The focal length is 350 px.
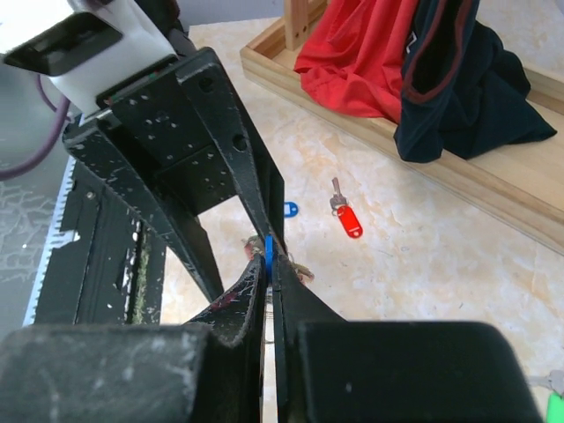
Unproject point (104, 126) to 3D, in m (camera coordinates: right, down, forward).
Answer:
(-0.089, -0.044, 0.172)

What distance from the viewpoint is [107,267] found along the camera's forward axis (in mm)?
449

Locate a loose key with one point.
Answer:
(344,216)

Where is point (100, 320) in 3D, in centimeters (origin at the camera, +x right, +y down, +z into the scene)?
(-22.2, 12.9, 41.8)

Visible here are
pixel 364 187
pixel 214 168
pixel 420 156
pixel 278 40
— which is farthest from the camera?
pixel 278 40

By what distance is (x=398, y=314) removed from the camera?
0.404 m

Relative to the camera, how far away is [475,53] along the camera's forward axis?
1.571 feet

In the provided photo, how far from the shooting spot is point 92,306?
424 millimetres

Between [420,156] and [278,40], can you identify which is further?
[278,40]

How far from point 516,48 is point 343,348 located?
0.755 meters

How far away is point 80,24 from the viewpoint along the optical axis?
0.431ft

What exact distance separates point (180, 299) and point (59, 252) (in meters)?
0.184

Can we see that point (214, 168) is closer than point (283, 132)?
Yes

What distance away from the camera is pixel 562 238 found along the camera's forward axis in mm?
405

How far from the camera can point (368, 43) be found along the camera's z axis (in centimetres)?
45.4

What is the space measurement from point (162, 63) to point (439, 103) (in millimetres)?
248

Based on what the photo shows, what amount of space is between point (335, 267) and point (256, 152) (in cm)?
26.9

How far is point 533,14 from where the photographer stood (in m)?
0.635
